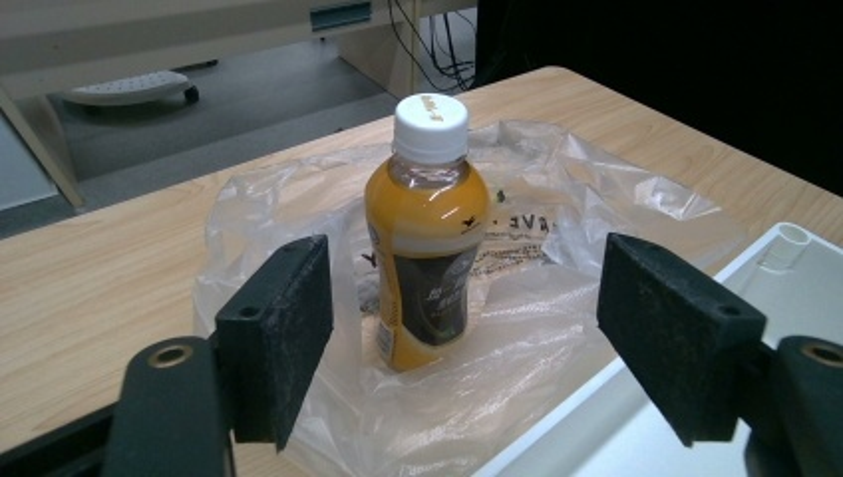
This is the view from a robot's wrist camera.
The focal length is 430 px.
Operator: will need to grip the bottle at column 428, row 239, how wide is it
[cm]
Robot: 5.1 cm
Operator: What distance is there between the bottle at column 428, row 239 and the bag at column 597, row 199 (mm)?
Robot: 187 mm
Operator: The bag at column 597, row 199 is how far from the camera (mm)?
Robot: 316 mm
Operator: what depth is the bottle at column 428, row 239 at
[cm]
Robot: 18.2 cm
